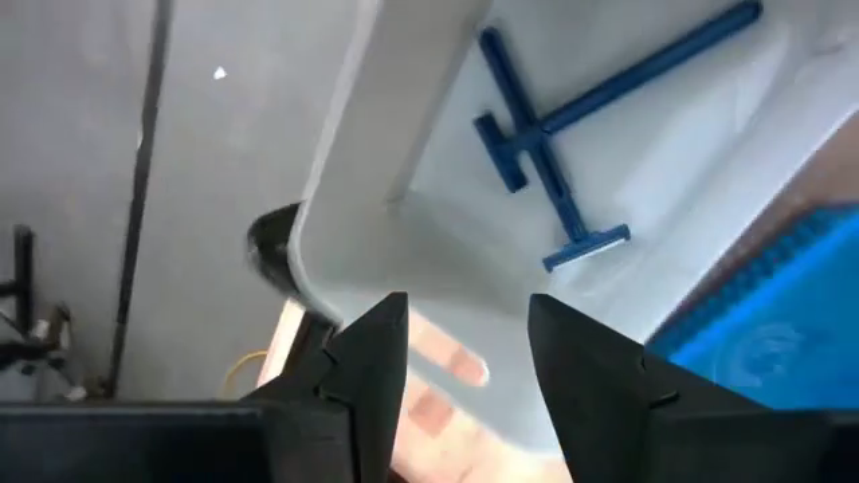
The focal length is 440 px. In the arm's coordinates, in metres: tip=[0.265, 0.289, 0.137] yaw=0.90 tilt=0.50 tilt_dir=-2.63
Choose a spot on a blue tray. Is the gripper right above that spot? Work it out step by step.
Blue tray: pixel (765, 337)
Spot straight below the gripper: (559, 251)
Offset right in the picture ≈ 0.086 m
Offset up in the picture ≈ -0.035 m
Picture right, in the arm's axes = (cos(yaw), sin(yaw)) = (cos(0.90), sin(0.90)) = (0.622, 0.783)
Picture up, in the arm's axes = (-sin(yaw), cos(yaw)) = (-0.783, 0.622)
Move = offset right · picture right + offset up · picture up = 0.086 · (0.622, 0.783) + (-0.035) · (-0.783, 0.622) = (0.081, 0.046) m
Target = tip + move = (0.265, 0.289) + (0.081, 0.046) = (0.346, 0.335) m
Distance to move = √(0.081² + 0.046²) = 0.093 m
Lined up (within 0.02 m)? 0.093 ≥ 0.02, so no
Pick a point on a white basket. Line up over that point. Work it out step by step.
White basket: pixel (685, 156)
Spot straight below the gripper: (559, 251)
Offset right in the picture ≈ 0.048 m
Offset up in the picture ≈ 0.044 m
Picture right, in the arm's axes = (cos(yaw), sin(yaw)) = (cos(0.90), sin(0.90)) = (0.622, 0.783)
Picture up, in the arm's axes = (-sin(yaw), cos(yaw)) = (-0.783, 0.622)
Move = offset right · picture right + offset up · picture up = 0.048 · (0.622, 0.783) + 0.044 · (-0.783, 0.622) = (-0.005, 0.065) m
Target = tip + move = (0.265, 0.289) + (-0.005, 0.065) = (0.260, 0.354) m
Distance to move = √((-0.005)² + 0.065²) = 0.065 m
Lined up to begin with (within 0.02 m)? 0.065 ≥ 0.02, so no
